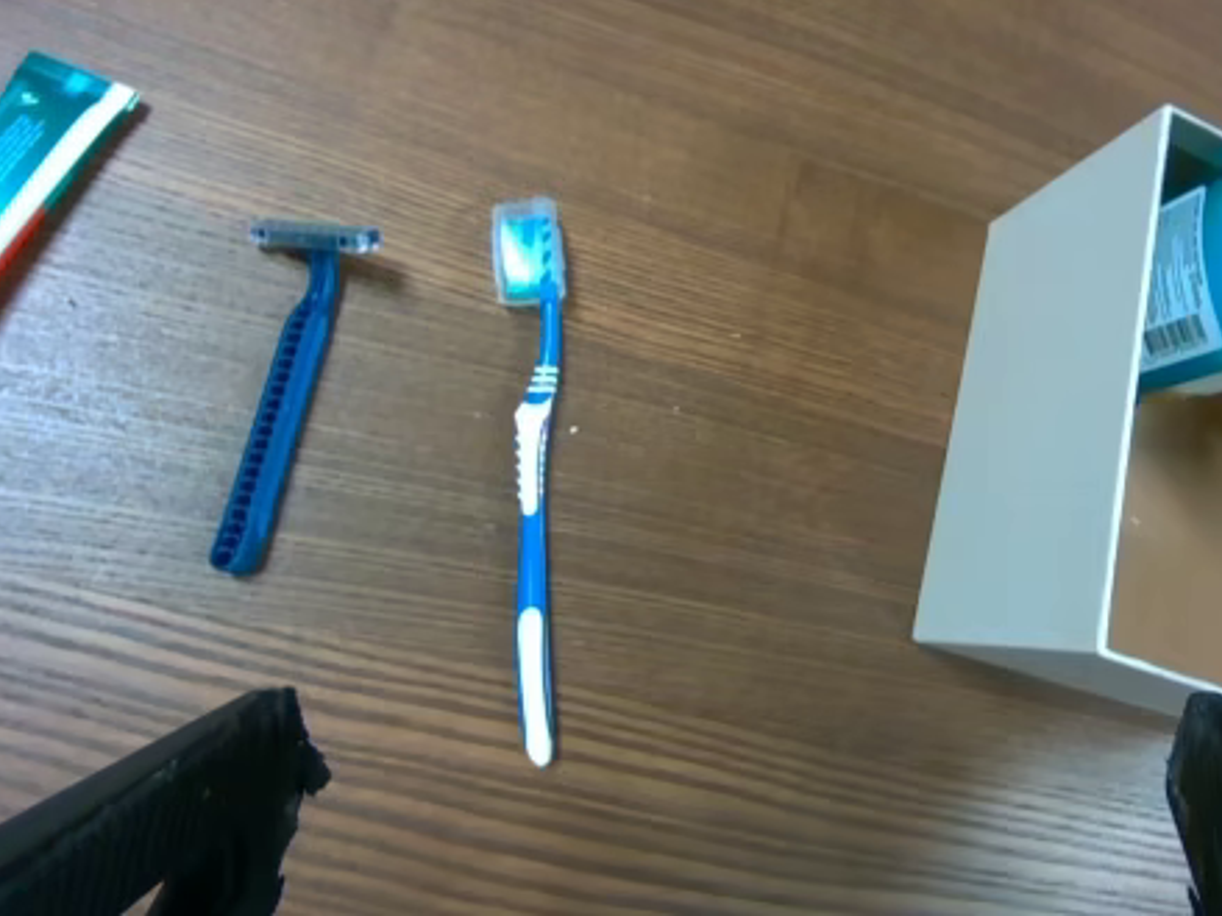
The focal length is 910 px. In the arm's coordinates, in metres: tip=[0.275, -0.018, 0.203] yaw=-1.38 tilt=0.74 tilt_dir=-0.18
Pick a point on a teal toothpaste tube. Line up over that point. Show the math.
Teal toothpaste tube: at (62, 107)
Spot straight below the gripper: (529, 660)
Error right in the picture ≈ -0.152 m
Error up in the picture ≈ 0.164 m
Picture right, in the arm's axes = (cos(yaw), sin(yaw)) = (cos(-1.38), sin(-1.38)) = (0.190, -0.982)
Picture up, in the arm's axes = (-sin(yaw), cos(yaw)) = (0.982, 0.190)
Move = error right × picture right + error up × picture up = -0.152 × (0.190, -0.982) + 0.164 × (0.982, 0.190) = (0.132, 0.180) m
Target = tip + move = (0.275, -0.018) + (0.132, 0.180) = (0.407, 0.162) m
Distance to move = √(0.132² + 0.180²) = 0.223 m
Lined up already (within 0.02 m)? 0.223 ≥ 0.02, so no
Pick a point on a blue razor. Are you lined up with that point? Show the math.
Blue razor: at (324, 243)
Spot straight below the gripper: (529, 660)
Error right in the picture ≈ -0.073 m
Error up in the picture ≈ 0.128 m
Picture right, in the arm's axes = (cos(yaw), sin(yaw)) = (cos(-1.38), sin(-1.38)) = (0.190, -0.982)
Picture up, in the arm's axes = (-sin(yaw), cos(yaw)) = (0.982, 0.190)
Move = error right × picture right + error up × picture up = -0.073 × (0.190, -0.982) + 0.128 × (0.982, 0.190) = (0.112, 0.096) m
Target = tip + move = (0.275, -0.018) + (0.112, 0.096) = (0.387, 0.078) m
Distance to move = √(0.112² + 0.096²) = 0.148 m
Lined up (within 0.02 m)? 0.148 ≥ 0.02, so no
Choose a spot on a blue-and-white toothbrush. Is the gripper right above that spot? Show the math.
Blue-and-white toothbrush: at (527, 224)
Spot straight below the gripper: (529, 660)
Error right in the picture ≈ -0.011 m
Error up in the picture ≈ 0.145 m
Picture right, in the arm's axes = (cos(yaw), sin(yaw)) = (cos(-1.38), sin(-1.38)) = (0.190, -0.982)
Picture up, in the arm's axes = (-sin(yaw), cos(yaw)) = (0.982, 0.190)
Move = error right × picture right + error up × picture up = -0.011 × (0.190, -0.982) + 0.145 × (0.982, 0.190) = (0.140, 0.038) m
Target = tip + move = (0.275, -0.018) + (0.140, 0.038) = (0.415, 0.020) m
Distance to move = √(0.140² + 0.038²) = 0.145 m
Lined up (within 0.02 m)? 0.145 ≥ 0.02, so no
